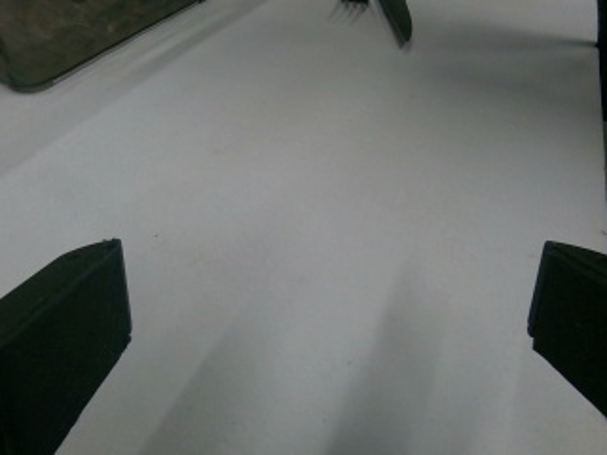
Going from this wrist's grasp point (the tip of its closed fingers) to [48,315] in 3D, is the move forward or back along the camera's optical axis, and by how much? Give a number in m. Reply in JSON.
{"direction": "back", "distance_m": 0.051}

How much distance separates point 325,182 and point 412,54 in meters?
0.142

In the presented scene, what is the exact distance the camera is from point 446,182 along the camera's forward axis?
0.196 metres

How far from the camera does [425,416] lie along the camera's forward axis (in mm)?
127

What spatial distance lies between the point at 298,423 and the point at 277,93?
0.535 feet

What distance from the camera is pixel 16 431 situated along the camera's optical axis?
5.7 centimetres

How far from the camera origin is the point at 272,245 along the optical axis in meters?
0.157

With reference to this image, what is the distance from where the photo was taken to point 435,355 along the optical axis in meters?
0.140

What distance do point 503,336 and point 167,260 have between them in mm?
123

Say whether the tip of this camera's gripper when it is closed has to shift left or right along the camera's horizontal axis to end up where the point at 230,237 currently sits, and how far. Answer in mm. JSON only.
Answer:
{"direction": "left", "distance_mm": 34}

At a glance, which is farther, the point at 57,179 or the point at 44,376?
the point at 57,179

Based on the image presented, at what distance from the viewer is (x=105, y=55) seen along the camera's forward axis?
0.708ft

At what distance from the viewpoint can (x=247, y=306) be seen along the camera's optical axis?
140 millimetres

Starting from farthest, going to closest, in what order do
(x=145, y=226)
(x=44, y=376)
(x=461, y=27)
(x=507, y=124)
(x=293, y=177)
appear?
(x=461, y=27), (x=507, y=124), (x=293, y=177), (x=145, y=226), (x=44, y=376)

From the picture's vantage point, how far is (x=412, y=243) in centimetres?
17.0

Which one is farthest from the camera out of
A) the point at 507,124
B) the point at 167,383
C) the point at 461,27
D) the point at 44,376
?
the point at 461,27

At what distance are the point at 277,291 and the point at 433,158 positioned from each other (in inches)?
4.36

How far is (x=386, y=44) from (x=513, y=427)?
0.234 meters

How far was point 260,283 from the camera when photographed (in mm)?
146

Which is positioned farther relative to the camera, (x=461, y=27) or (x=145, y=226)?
(x=461, y=27)

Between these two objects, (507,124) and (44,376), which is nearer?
(44,376)

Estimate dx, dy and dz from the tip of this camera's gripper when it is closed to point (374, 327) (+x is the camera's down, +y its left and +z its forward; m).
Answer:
(0.027, -0.018, 0.029)

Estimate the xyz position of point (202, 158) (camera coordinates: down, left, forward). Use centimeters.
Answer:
(-3.1, 4.5, 18.1)

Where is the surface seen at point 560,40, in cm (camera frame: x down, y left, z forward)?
(-14.3, -19.7, 31.9)

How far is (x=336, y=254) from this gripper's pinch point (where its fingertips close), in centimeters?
4.7

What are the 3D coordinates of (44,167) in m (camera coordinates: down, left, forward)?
(-0.024, 0.105, 0.163)

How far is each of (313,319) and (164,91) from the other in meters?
0.140
